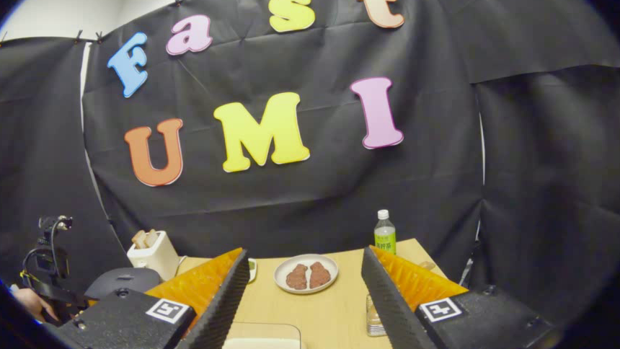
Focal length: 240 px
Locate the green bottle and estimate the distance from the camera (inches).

<384, 233>, 23.9 inches

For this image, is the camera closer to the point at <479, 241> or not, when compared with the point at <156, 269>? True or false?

False.

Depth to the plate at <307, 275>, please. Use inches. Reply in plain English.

From the lens, the plate at <307, 275> is about 26.1 inches away.

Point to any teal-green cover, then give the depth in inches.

I can't tell, because I don't see any teal-green cover.

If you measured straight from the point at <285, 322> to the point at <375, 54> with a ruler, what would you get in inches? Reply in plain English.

Taking depth into account, the point at <285, 322> and the point at <375, 54> are 43.3 inches apart.

